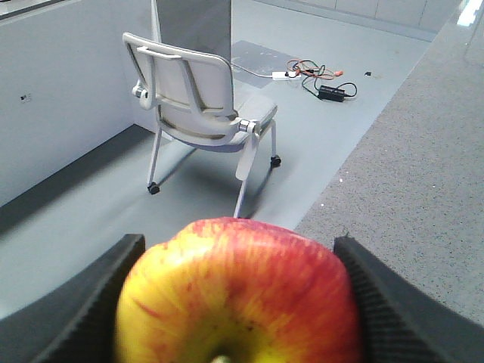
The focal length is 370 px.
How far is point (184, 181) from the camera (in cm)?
196.7
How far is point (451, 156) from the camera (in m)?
0.848
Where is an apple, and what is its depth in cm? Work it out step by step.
Pixel: (237, 290)
Edge pixels: (122, 290), (351, 290)
Span in pixels = 351 - 122 = 229 px
True span: about 5.8 cm
Distance from the camera = focal length * true span / span in pixels = 370 * 5.8 / 229 = 9.4 cm
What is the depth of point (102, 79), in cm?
202.8
